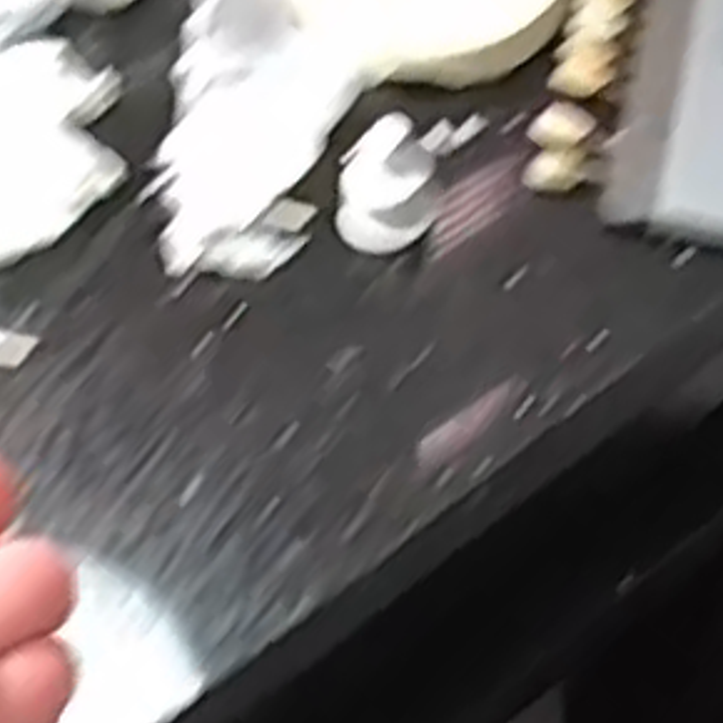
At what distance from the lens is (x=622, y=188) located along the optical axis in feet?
1.064

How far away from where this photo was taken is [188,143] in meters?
0.332

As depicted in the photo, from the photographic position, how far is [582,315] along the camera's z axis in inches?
12.31

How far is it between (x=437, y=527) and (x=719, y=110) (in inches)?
4.72

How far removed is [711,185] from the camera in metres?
0.318

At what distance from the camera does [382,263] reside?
32.3 cm

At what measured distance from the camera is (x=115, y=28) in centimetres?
37.3

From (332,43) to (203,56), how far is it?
0.120 ft

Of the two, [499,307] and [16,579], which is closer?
[16,579]

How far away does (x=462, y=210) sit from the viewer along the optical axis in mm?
329

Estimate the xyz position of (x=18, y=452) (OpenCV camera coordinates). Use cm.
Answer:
(-7.1, 1.9, 30.1)

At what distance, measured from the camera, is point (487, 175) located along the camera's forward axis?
1.092 ft

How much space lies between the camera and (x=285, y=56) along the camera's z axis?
1.155 feet

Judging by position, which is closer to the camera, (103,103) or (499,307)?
(499,307)

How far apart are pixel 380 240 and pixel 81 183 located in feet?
0.228

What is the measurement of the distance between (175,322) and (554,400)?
8.4cm

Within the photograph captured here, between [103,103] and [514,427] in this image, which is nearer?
[514,427]

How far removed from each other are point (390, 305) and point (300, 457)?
41 mm

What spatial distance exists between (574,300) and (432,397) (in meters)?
0.040

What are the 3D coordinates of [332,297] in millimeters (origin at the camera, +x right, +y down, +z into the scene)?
(-6, -14, 319)

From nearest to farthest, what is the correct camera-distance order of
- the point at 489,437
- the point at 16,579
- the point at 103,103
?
1. the point at 16,579
2. the point at 489,437
3. the point at 103,103

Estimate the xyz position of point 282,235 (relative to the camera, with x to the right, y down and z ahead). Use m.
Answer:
(-0.018, -0.028, 0.327)

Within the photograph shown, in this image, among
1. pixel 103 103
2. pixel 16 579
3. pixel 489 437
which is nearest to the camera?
pixel 16 579
